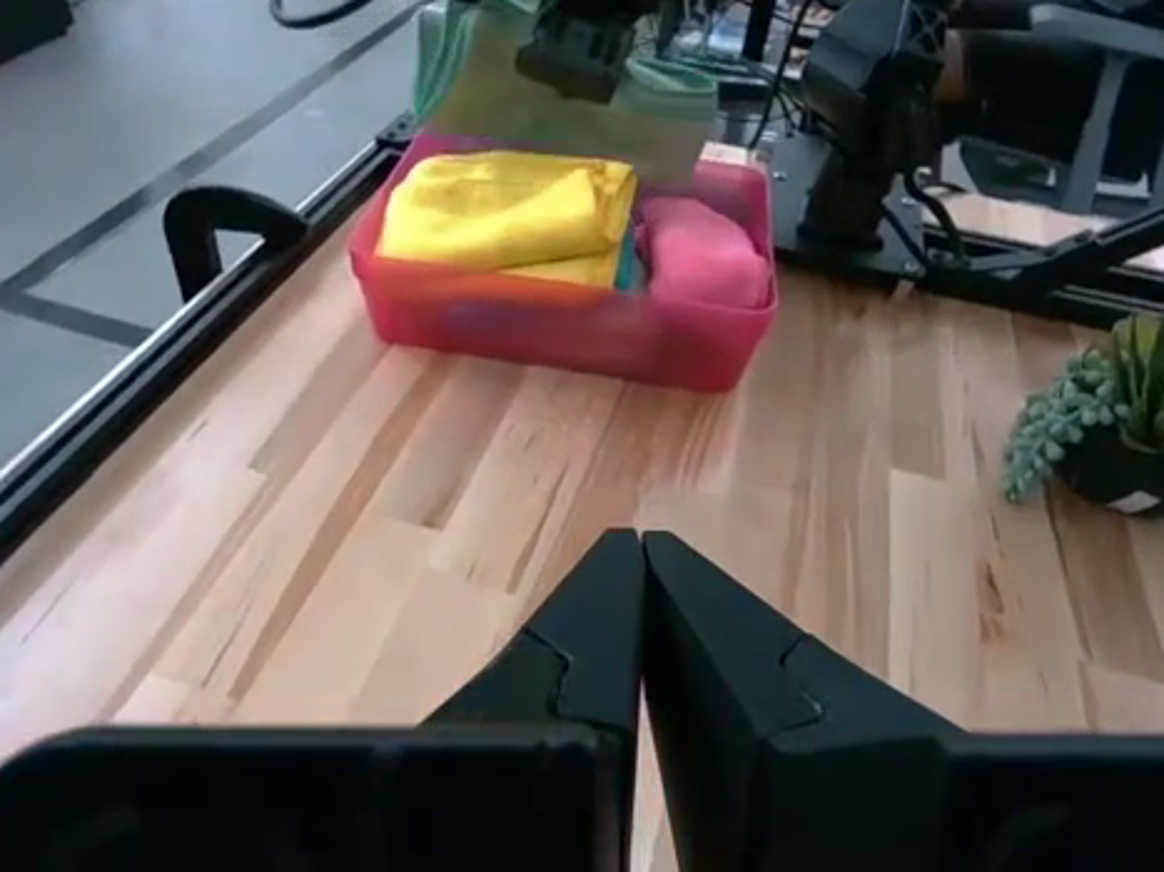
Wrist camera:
Q: Check the length of the yellow towel at (519,213).
A: It's 144 mm long.
Q: Could you tell me how far apart the yellow towel at (519,213) and the hot pink towel at (709,270) really are?
A: Roughly 113 mm in a straight line.
